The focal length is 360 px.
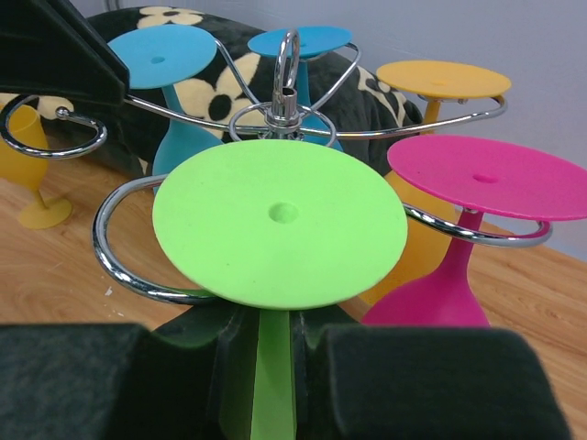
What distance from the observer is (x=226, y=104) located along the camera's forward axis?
44.1 cm

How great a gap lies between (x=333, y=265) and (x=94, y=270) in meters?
0.499

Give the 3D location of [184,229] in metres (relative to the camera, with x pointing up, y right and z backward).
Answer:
(-0.003, -0.029, -0.097)

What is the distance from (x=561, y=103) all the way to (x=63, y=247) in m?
0.753

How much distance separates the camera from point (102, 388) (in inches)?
1.21

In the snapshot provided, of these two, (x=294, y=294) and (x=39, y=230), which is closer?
(x=294, y=294)

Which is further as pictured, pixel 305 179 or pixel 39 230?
pixel 39 230

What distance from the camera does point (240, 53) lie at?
46.8 cm

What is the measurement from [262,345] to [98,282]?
1.494ft

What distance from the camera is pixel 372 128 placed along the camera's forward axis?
1.648 feet

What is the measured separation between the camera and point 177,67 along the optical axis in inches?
8.23

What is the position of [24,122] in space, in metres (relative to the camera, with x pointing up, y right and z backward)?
(0.131, -0.367, -0.486)

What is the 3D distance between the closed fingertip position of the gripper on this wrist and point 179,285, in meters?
0.381

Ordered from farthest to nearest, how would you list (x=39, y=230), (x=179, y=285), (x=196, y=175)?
1. (x=39, y=230)
2. (x=179, y=285)
3. (x=196, y=175)

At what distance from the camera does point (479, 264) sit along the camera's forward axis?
575 mm

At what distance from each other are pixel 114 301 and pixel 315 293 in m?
0.458

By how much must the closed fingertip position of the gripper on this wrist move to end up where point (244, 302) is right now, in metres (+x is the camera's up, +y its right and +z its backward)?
(0.000, -0.004, 0.067)

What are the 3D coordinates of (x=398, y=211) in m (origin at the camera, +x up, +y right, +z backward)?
(0.002, 0.033, -0.108)

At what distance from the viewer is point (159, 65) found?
0.212 m

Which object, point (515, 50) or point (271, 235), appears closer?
point (271, 235)

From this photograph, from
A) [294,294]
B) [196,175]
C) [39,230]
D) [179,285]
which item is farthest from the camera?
[39,230]

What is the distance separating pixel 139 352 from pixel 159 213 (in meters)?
0.069

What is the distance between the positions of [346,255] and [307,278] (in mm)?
13

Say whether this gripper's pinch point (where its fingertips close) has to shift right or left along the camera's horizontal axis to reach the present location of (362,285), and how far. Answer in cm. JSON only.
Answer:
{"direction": "right", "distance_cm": 2.4}

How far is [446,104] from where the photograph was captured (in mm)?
594

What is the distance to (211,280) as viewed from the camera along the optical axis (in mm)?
85

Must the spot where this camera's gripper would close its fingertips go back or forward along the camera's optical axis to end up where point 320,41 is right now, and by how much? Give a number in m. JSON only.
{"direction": "forward", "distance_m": 0.102}
